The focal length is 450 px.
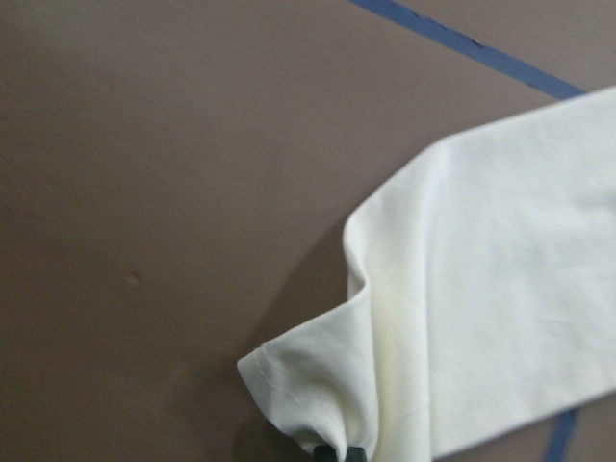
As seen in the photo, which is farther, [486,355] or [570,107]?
[570,107]

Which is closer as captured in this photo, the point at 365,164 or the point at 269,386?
the point at 269,386

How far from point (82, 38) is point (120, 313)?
11.3cm

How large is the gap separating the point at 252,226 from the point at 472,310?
0.091 meters

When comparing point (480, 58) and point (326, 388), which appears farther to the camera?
point (480, 58)

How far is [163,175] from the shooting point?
0.174 meters

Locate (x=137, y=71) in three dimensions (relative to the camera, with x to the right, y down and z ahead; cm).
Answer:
(-7.0, -6.6, 18.2)

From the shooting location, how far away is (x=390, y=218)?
17.5 centimetres

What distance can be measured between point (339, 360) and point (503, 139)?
11.5 cm

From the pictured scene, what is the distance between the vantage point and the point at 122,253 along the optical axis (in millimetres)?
167

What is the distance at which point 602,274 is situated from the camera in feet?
0.594

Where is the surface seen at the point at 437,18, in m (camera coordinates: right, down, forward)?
(0.057, -0.095, 0.198)

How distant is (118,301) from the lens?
0.537 feet

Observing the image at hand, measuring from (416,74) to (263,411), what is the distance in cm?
14.8

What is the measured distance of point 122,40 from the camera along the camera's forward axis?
18.4cm

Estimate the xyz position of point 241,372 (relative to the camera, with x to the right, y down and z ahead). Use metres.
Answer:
(-0.024, 0.048, 0.156)

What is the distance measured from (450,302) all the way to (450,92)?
0.089 metres

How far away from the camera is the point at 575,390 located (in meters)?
0.171

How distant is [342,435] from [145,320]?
0.263ft

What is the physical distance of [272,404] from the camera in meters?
0.154

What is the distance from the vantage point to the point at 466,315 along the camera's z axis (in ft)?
0.569
